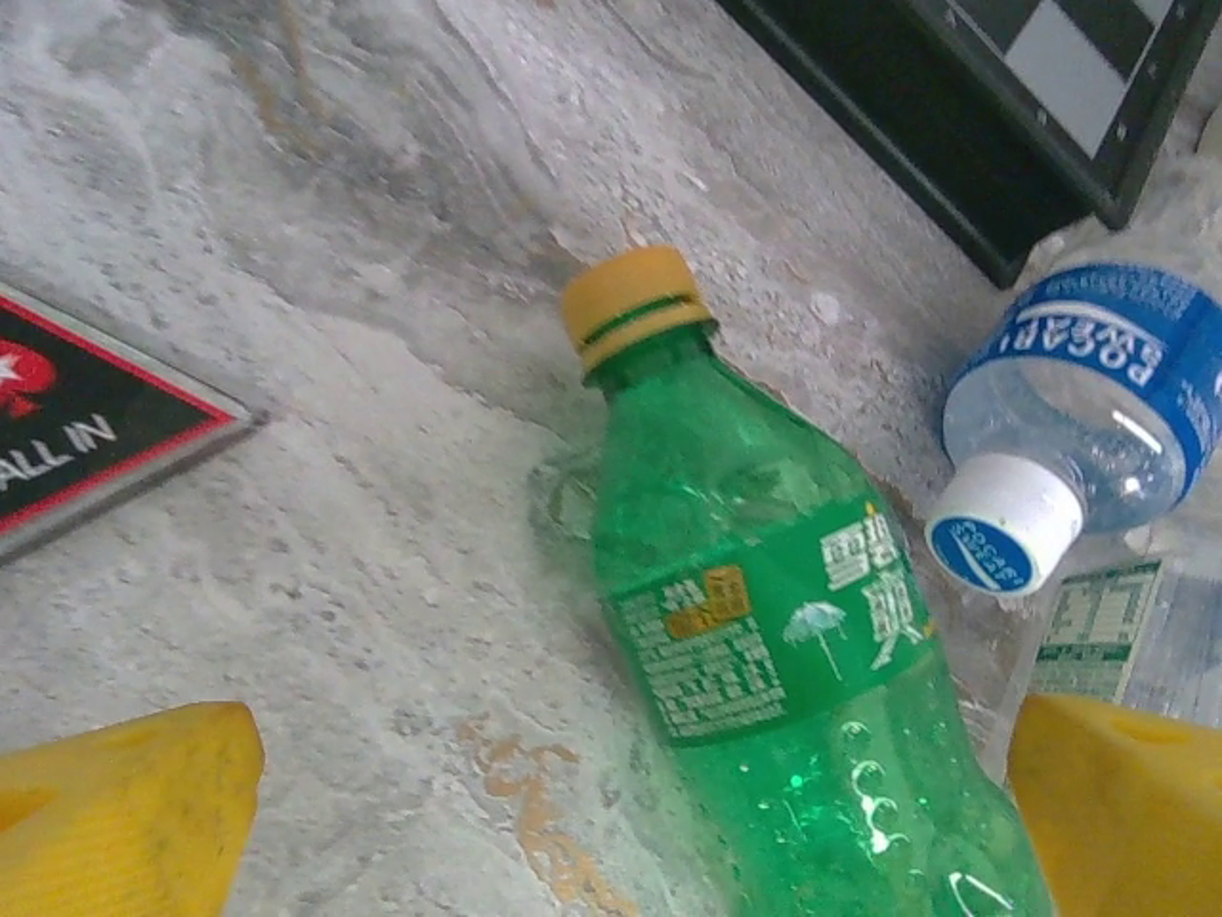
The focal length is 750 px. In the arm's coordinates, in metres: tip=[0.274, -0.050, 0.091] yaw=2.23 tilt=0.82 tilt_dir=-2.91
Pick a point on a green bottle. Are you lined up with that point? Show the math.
Green bottle: at (764, 631)
Spot straight below the gripper: (486, 715)
Offset right in the picture ~ 0.033 m
Offset up in the picture ~ 0.015 m
Picture right, in the arm's axes = (cos(yaw), sin(yaw)) = (cos(2.23), sin(2.23)) = (-0.612, 0.790)
Picture up, in the arm's axes = (-sin(yaw), cos(yaw)) = (-0.790, -0.612)
Move = offset right * picture right + offset up * picture up = 0.033 * (-0.612, 0.790) + 0.015 * (-0.790, -0.612) = (-0.032, 0.017) m
Goal = tip + move = (0.274, -0.050) + (-0.032, 0.017) = (0.242, -0.033) m
Distance to move = sqrt((-0.032)**2 + 0.017**2) = 0.036 m
Lined up (within 0.02 m)? 0.036 >= 0.02, so no
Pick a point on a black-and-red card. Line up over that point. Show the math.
Black-and-red card: at (77, 411)
Spot straight below the gripper: (486, 715)
Offset right in the picture ~ -0.083 m
Offset up in the picture ~ 0.054 m
Picture right, in the arm's axes = (cos(yaw), sin(yaw)) = (cos(2.23), sin(2.23)) = (-0.612, 0.790)
Picture up, in the arm's axes = (-sin(yaw), cos(yaw)) = (-0.790, -0.612)
Move = offset right * picture right + offset up * picture up = -0.083 * (-0.612, 0.790) + 0.054 * (-0.790, -0.612) = (0.008, -0.099) m
Goal = tip + move = (0.274, -0.050) + (0.008, -0.099) = (0.282, -0.149) m
Distance to move = sqrt(0.008**2 + (-0.099)**2) = 0.099 m
Lined up before moving (within 0.02 m)? 0.099 >= 0.02, so no
